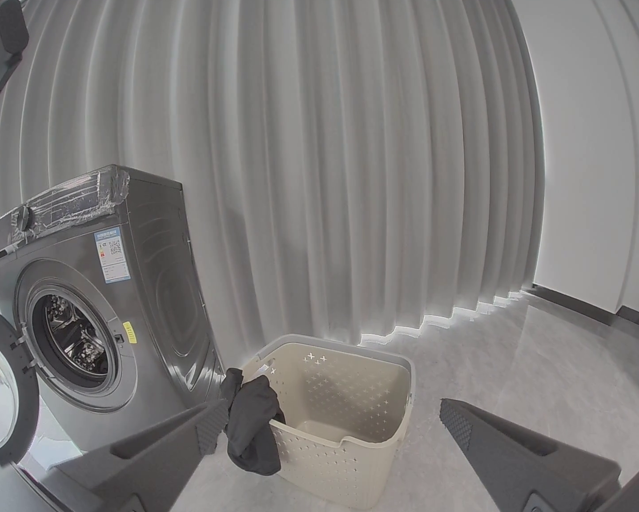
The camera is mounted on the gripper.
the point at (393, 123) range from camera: 92cm.
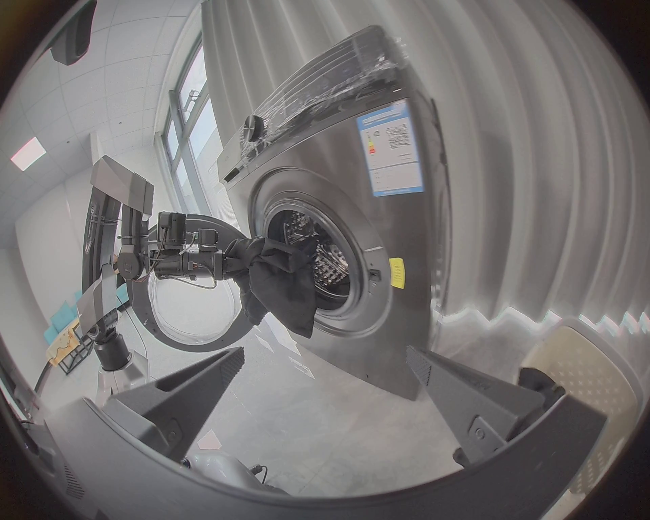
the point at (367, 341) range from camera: 40cm.
